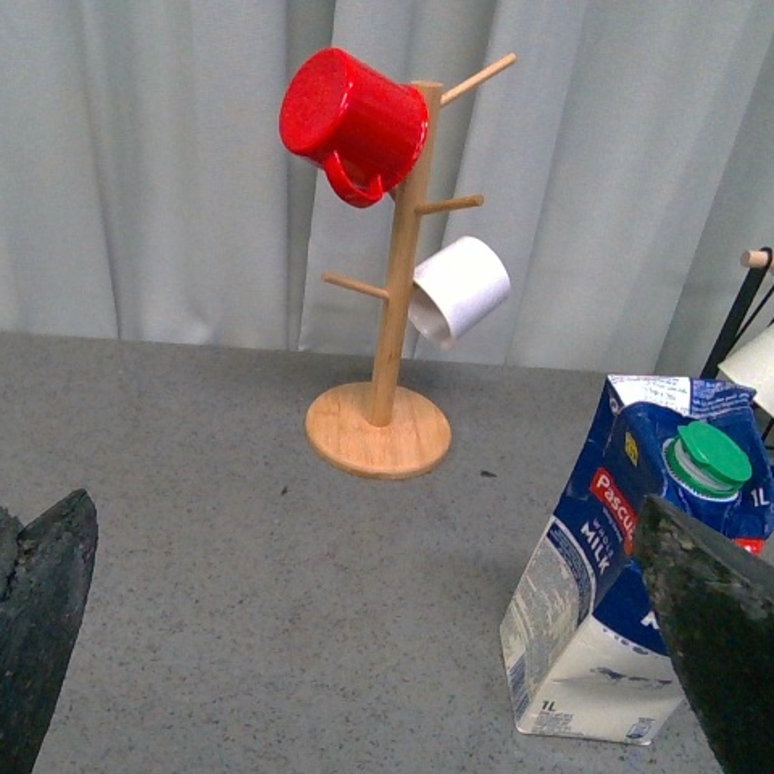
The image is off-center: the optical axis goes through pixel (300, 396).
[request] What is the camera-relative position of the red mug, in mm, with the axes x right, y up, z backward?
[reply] 33, 162, -379
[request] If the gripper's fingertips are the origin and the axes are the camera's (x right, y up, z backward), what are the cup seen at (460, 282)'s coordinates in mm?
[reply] 115, 110, -399
